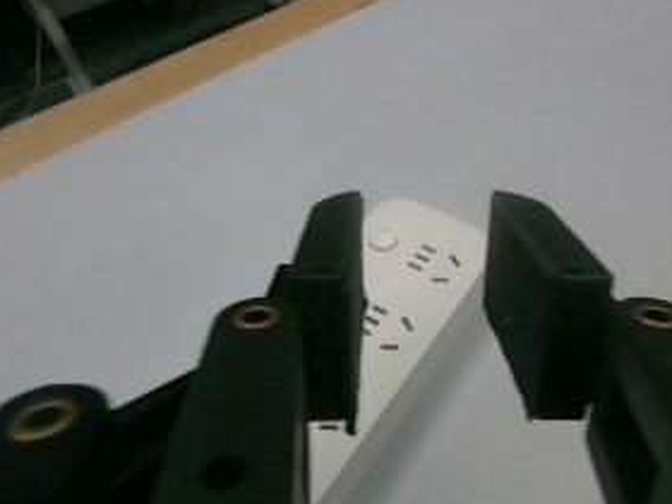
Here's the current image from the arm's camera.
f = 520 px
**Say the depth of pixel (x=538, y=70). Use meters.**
0.401 meters

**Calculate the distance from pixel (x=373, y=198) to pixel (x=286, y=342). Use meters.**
0.265 meters

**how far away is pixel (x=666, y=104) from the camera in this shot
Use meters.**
0.354 meters

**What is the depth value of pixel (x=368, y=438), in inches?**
8.0 inches

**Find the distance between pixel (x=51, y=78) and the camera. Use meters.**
1.931 meters

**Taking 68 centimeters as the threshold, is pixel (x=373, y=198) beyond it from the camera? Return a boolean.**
false

